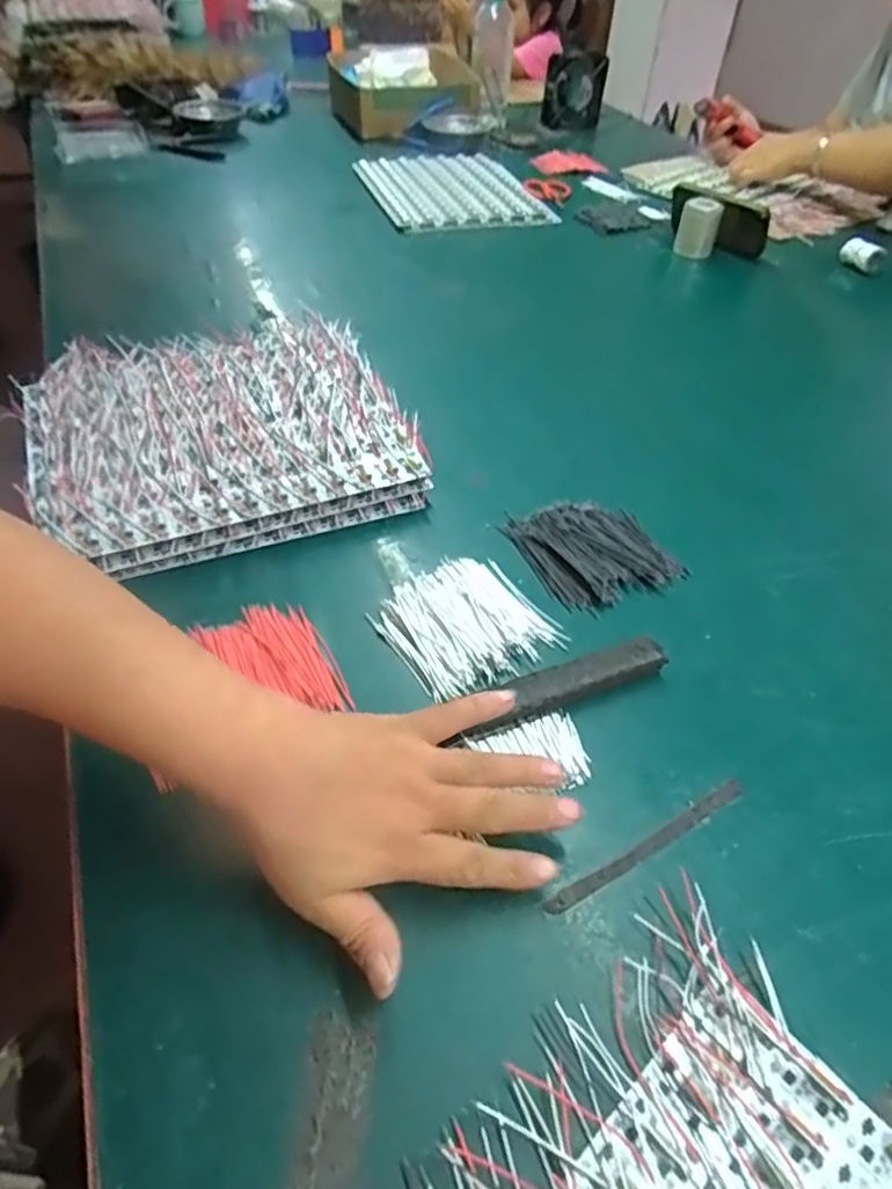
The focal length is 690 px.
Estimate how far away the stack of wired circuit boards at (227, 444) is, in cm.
59.1
